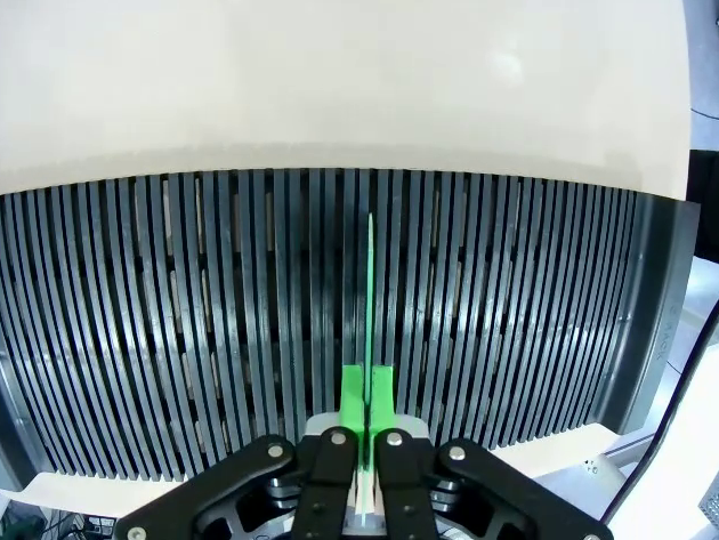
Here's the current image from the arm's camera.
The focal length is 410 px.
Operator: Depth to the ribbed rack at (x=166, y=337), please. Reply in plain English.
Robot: In camera coordinates, the ribbed rack at (x=166, y=337) has a depth of 0.189 meters.
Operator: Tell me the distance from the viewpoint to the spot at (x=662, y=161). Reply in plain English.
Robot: Along the camera's viewing axis, the spot at (x=662, y=161) is 0.243 meters out.
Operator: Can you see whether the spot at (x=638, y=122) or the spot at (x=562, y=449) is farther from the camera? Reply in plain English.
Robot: Between the spot at (x=562, y=449) and the spot at (x=638, y=122), the one that lies farther from the camera is the spot at (x=562, y=449).
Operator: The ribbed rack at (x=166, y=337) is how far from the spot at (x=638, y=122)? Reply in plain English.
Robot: The direct distance between the spot at (x=638, y=122) and the ribbed rack at (x=166, y=337) works out to 0.330 meters.
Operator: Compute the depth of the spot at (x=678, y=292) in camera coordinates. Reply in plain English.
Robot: Judging by eye, the spot at (x=678, y=292) is 0.221 meters from the camera.
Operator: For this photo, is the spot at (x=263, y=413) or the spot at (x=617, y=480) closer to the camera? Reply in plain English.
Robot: Between the spot at (x=263, y=413) and the spot at (x=617, y=480), the one closer to the camera is the spot at (x=263, y=413).
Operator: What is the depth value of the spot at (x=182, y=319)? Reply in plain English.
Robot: The distance between the lens and the spot at (x=182, y=319) is 0.188 meters.
